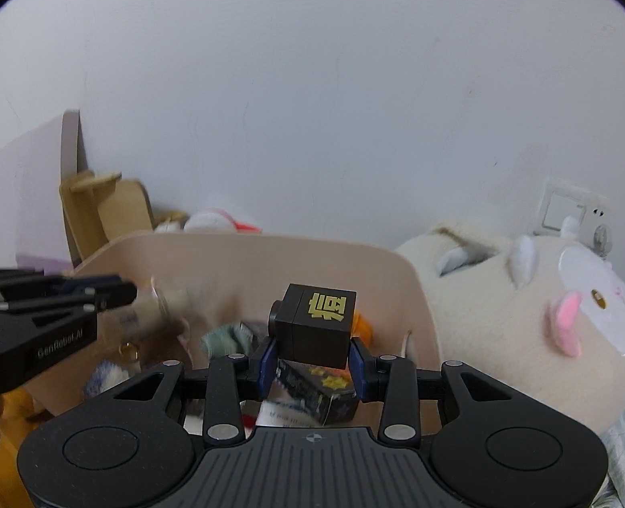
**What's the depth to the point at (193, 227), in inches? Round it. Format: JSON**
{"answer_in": 16}

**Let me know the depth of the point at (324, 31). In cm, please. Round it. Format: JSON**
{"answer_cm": 29}

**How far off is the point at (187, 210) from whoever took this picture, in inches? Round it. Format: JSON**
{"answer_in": 18}

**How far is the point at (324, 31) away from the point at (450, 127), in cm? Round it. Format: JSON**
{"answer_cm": 20}

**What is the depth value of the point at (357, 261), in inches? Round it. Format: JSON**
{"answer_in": 10}

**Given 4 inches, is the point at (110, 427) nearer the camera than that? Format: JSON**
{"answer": true}

